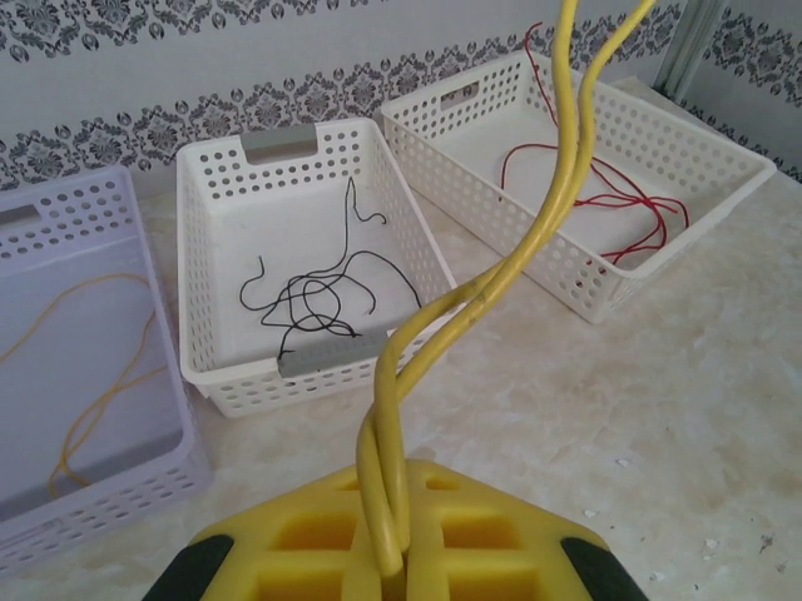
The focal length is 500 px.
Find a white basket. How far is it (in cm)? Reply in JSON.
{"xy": [453, 130], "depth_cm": 63.7}
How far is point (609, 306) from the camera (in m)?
0.44
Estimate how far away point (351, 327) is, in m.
0.46
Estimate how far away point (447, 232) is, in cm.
54.2
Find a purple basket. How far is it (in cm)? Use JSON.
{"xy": [70, 231], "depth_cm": 50.0}
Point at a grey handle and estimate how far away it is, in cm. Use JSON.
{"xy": [285, 143], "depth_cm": 52.9}
